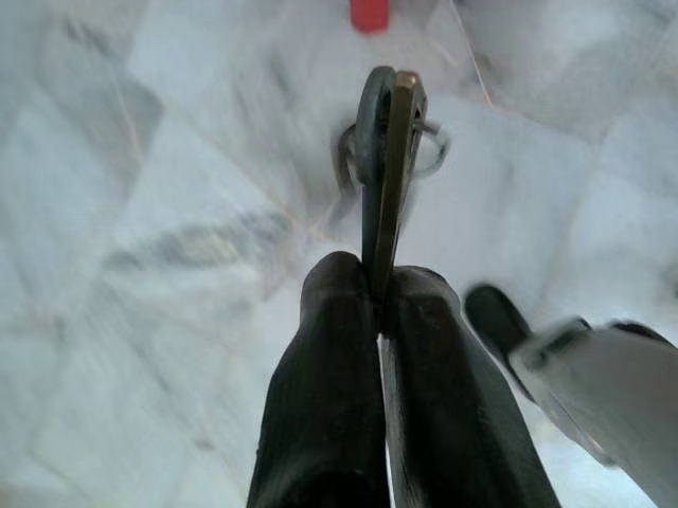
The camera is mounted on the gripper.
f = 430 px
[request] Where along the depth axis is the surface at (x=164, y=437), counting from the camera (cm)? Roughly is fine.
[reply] 79
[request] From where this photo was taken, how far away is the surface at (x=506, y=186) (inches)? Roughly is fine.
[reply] 26
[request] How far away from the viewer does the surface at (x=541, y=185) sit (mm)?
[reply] 644
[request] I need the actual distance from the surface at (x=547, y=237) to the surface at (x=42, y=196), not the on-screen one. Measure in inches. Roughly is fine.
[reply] 38
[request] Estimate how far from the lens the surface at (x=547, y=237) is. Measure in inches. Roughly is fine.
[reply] 25
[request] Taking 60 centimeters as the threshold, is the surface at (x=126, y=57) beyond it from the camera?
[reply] yes
